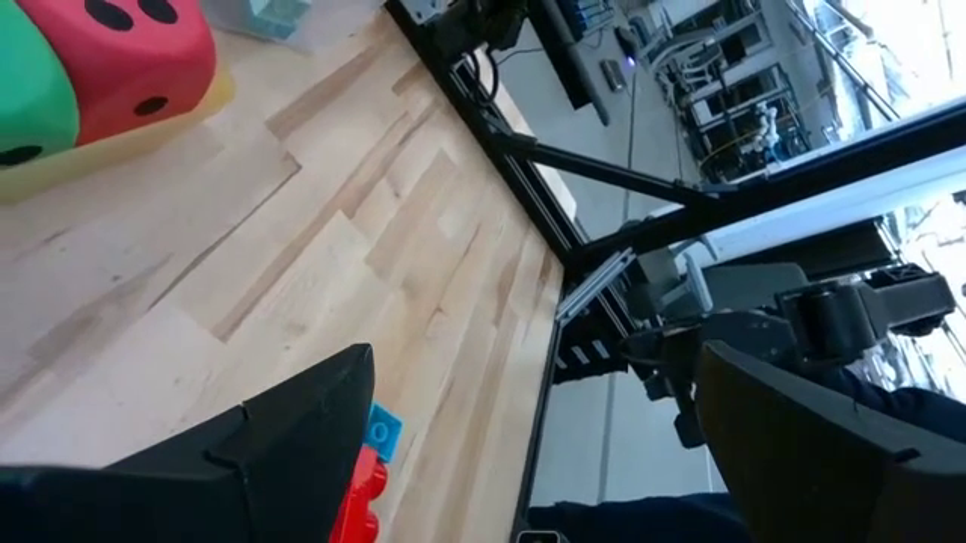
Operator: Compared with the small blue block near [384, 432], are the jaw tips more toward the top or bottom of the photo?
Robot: The jaw tips are closer to the top edge than the small blue block near [384, 432].
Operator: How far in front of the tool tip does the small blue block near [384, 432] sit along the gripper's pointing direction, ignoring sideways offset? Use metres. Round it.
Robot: Close to 0.19m.
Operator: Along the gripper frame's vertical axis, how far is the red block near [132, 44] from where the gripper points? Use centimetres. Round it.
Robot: Go 8cm up.
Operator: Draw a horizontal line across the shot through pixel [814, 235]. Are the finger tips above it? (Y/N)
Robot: N.
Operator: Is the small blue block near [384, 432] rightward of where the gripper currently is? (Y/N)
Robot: N
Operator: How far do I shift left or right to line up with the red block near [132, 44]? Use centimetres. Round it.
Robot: That's 17cm left.
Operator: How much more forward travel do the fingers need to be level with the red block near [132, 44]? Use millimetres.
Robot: Around 143mm forward.
